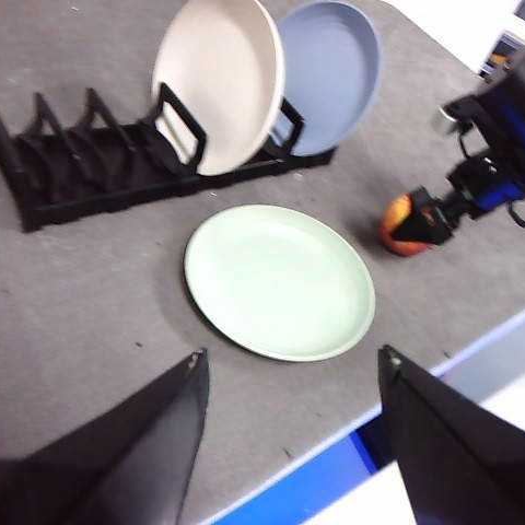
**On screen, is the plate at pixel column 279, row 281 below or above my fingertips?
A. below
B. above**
B.

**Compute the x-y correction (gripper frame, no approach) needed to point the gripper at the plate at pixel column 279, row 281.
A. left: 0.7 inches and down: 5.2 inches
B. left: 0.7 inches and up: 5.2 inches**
A.

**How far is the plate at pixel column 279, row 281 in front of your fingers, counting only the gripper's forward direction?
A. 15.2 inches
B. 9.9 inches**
A.

